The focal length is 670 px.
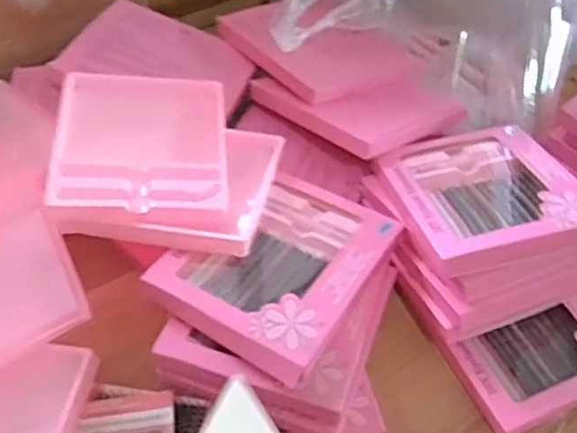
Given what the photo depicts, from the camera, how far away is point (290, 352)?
1.483ft

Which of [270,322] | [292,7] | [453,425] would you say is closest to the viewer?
[270,322]

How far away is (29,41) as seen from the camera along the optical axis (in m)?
0.670

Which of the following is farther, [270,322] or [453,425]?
[453,425]

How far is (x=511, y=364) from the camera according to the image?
533 mm

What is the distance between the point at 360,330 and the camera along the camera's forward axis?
1.615ft

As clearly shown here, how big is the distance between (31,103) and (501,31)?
1.477 feet

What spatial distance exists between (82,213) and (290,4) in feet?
0.921

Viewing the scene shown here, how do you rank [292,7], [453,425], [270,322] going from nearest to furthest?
[270,322] → [453,425] → [292,7]

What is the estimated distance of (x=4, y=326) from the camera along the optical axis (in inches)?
19.54

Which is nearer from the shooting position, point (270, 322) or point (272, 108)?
point (270, 322)

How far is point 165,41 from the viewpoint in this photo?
68.7 centimetres

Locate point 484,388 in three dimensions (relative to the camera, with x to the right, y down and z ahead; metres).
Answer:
(0.150, 0.131, 0.505)

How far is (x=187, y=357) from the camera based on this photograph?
18.52 inches

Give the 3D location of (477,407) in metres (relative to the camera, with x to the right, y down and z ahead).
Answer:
(0.146, 0.148, 0.513)

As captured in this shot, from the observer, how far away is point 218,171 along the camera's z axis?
547 mm

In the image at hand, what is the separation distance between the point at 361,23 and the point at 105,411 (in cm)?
43.4

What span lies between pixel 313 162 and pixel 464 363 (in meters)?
0.236

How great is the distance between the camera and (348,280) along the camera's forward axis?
494mm

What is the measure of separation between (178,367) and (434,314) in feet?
0.651

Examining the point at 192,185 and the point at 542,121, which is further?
the point at 542,121

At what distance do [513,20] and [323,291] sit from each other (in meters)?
0.354

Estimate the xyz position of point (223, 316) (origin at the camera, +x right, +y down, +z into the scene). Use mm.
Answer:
(-45, 70, 469)
